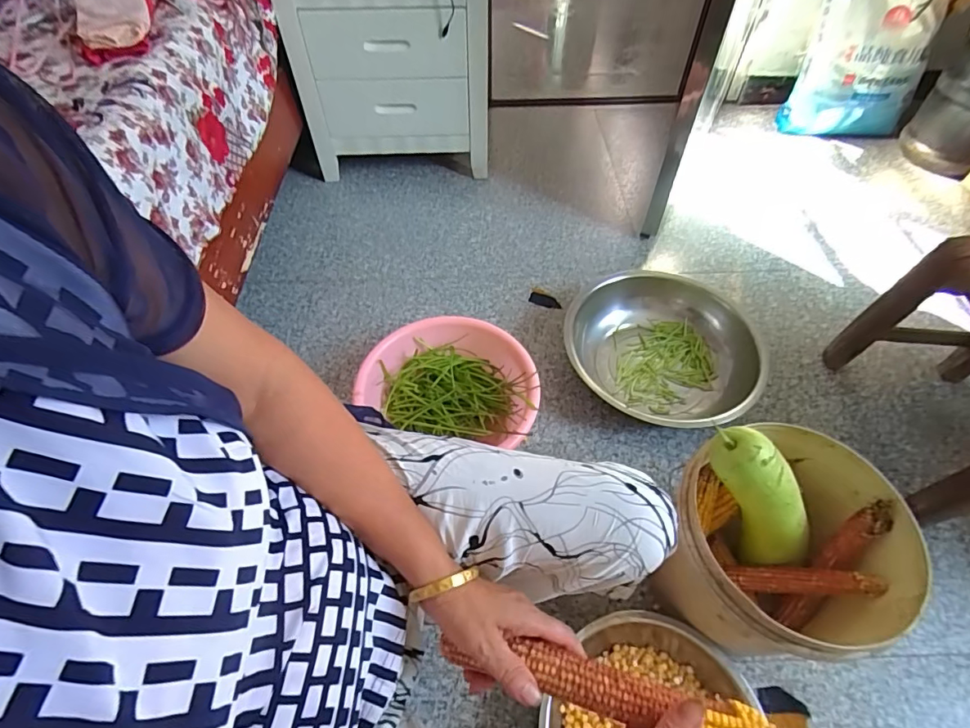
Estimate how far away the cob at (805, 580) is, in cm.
64.2
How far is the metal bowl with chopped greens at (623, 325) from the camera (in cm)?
96.8
